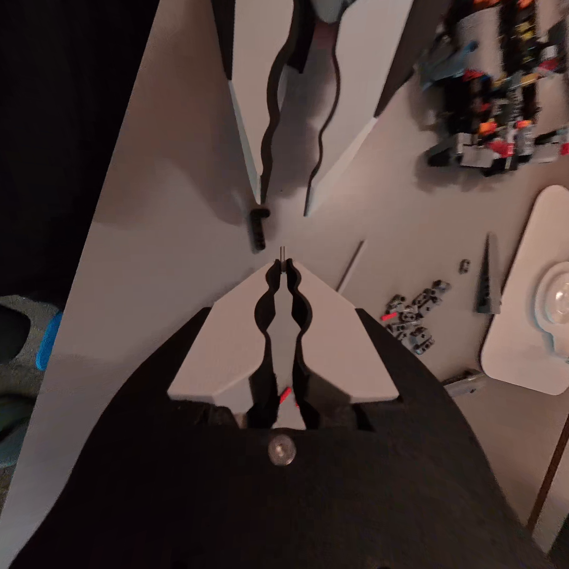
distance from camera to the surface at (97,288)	17 cm
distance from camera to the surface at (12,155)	15 cm
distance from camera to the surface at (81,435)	18 cm
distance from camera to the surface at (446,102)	22 cm
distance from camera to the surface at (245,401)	7 cm
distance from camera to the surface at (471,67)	18 cm
